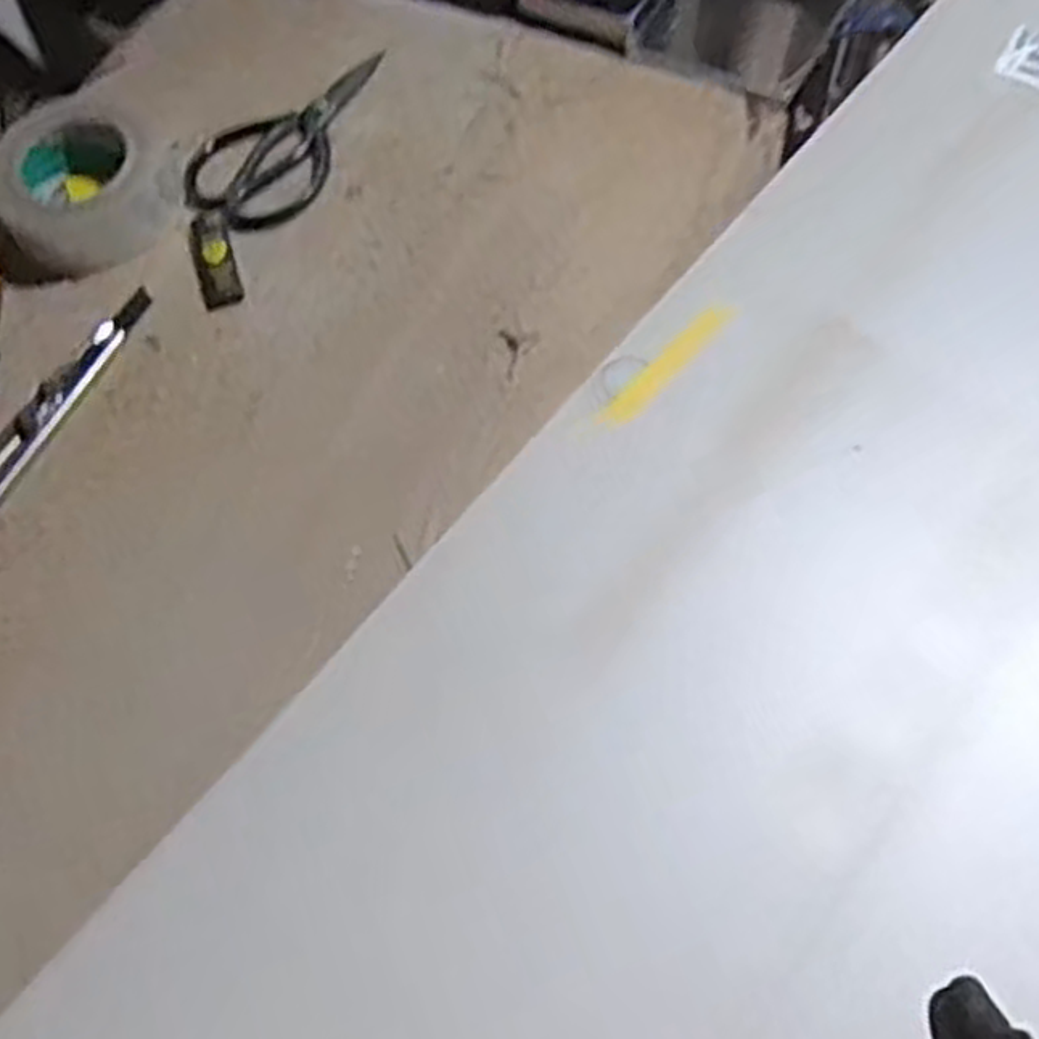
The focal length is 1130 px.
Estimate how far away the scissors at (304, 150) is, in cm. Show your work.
Edges: (186, 168), (376, 69)
True span across the view ≈ 15.7 cm
Span in pixels = √((376 - 186)² + (168 - 69)²) = 214 px
Depth = focal length × true span / span in pixels = 1130 × 15.7 / 214 = 82.9 cm
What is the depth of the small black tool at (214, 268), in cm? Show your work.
Edges: (201, 213), (225, 308)
True span across the view ≈ 6.6 cm
Span in pixels = √((225 - 201)² + (308 - 213)²) = 98 px
Depth = focal length × true span / span in pixels = 1130 × 6.6 / 98 = 76.1 cm
